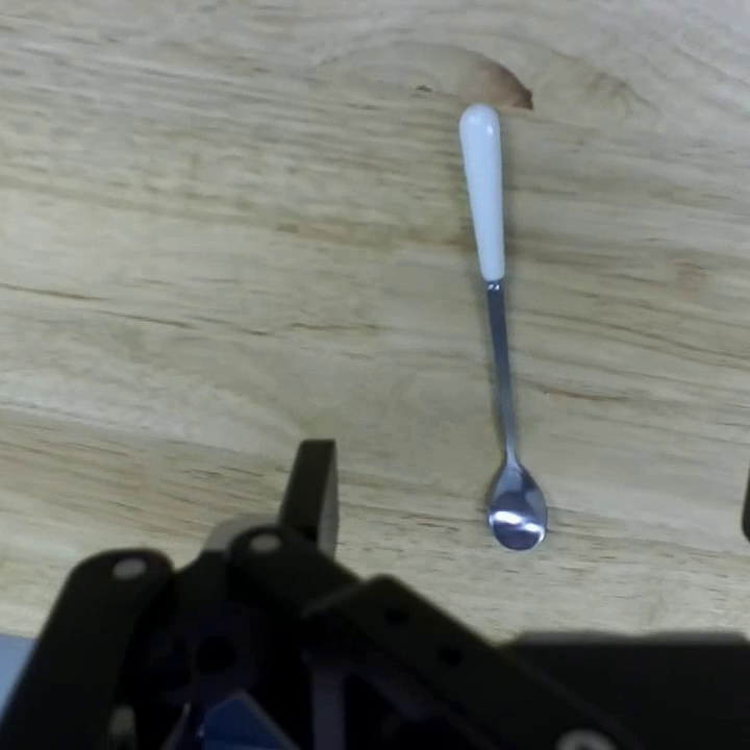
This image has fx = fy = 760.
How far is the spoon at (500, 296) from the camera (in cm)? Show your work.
True span ≈ 17.3 cm
Opposite edges: (487, 106), (519, 549)
Span in the image = √((519 − 487)² + (549 − 106)²) = 444 px
Depth = focal length × true span ÷ span in the image = 760 × 17.3 ÷ 444 = 29.6 cm
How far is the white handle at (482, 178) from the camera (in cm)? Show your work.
True span ≈ 6.1 cm
Opposite edges: (477, 104), (490, 282)
Span in the image = √((490 − 477)² + (282 − 104)²) = 178 px
Depth = focal length × true span ÷ span in the image = 760 × 6.1 ÷ 178 = 26.0 cm
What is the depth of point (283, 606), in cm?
10.2
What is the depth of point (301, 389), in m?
0.306
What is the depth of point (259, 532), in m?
0.116
